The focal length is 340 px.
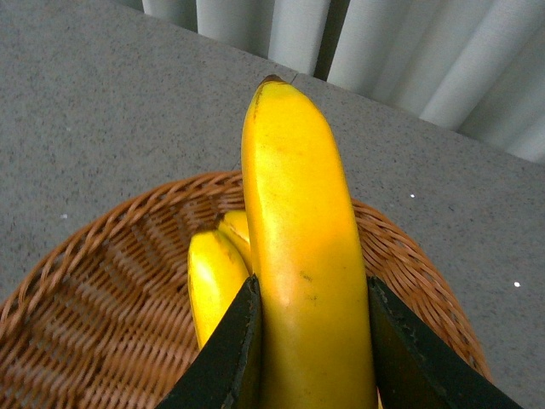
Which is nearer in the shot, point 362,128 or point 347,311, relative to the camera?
point 347,311

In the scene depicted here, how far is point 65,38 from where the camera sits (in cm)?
38.8

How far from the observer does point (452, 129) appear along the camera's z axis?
393mm

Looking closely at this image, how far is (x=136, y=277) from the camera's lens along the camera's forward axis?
0.225 m

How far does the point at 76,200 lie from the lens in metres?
0.278

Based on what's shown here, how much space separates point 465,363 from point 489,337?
241 mm

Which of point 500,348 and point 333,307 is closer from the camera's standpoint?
point 333,307

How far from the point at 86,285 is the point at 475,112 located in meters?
0.410

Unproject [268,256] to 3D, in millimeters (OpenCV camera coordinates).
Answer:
(-1, 13, 90)

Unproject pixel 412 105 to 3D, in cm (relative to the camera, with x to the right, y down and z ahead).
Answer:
(16.7, -12.4, 40.4)

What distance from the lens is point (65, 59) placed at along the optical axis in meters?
0.369

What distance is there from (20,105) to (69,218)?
14.7cm

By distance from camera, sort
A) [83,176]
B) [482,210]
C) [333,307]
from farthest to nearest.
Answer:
[482,210] → [83,176] → [333,307]

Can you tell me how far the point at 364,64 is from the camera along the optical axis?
0.373 meters

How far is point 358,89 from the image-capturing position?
1.322 ft

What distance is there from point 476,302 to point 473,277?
2.3 centimetres

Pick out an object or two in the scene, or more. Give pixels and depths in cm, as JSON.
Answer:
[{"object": "long yellow banana", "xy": [302, 239], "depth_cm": 8.9}]

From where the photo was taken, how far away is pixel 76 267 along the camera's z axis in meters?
0.189
